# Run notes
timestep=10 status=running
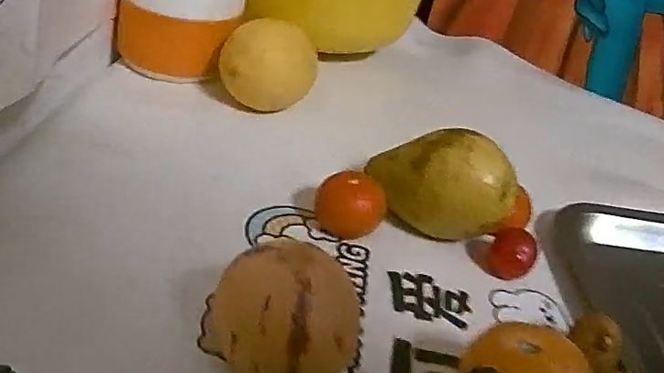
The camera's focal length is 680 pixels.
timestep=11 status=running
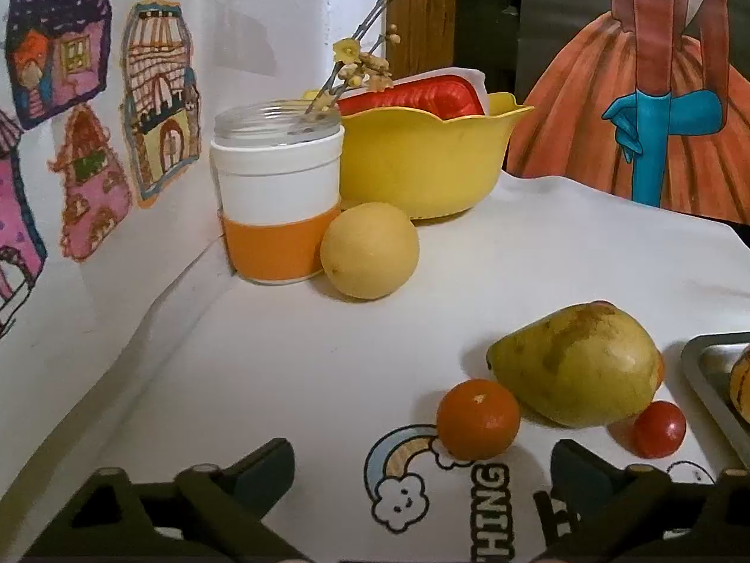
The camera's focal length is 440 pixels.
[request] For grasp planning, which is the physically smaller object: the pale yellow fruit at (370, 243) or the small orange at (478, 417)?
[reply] the small orange
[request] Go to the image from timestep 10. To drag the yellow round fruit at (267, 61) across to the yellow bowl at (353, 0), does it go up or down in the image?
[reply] up
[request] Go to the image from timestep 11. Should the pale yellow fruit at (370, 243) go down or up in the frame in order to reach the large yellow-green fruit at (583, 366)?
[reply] down
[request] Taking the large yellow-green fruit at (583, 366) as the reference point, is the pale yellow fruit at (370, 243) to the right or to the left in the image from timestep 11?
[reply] left
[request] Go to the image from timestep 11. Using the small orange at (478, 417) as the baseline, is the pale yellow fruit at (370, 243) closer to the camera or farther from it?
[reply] farther
